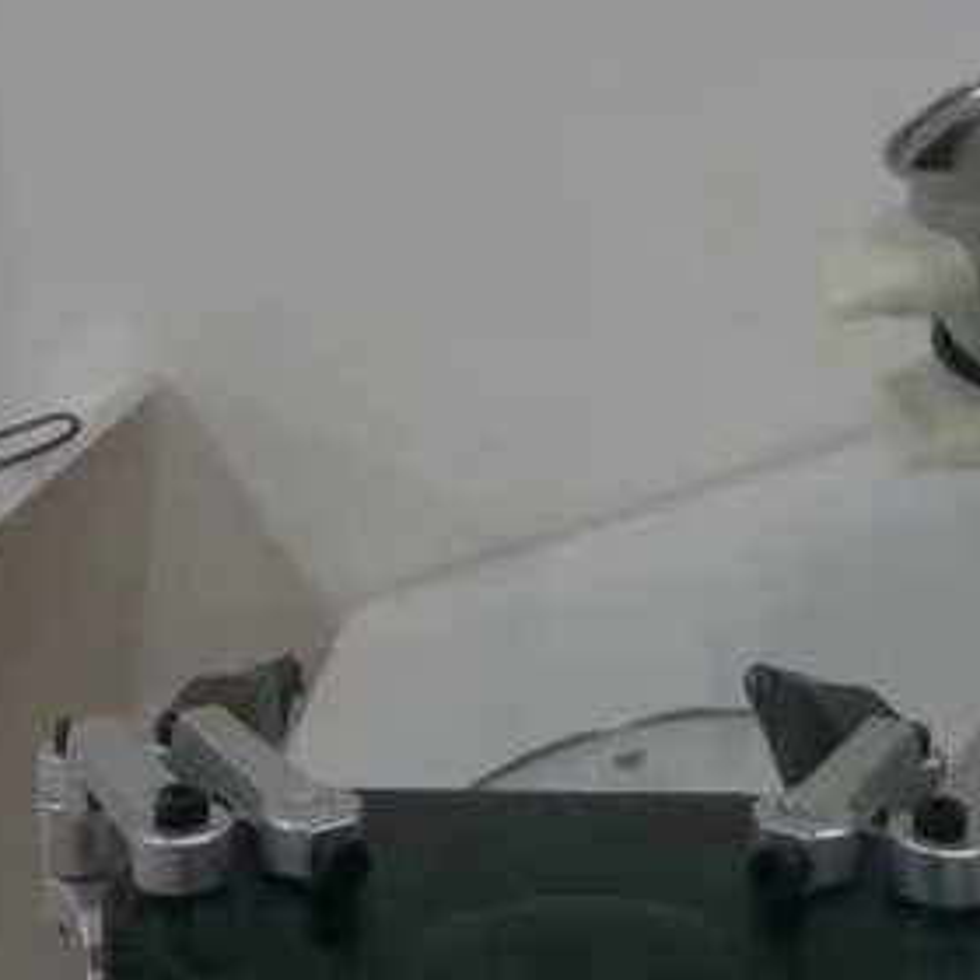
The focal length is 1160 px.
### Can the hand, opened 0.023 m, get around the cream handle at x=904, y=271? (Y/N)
N

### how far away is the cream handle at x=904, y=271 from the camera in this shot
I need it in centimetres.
Approximately 36.8 cm.

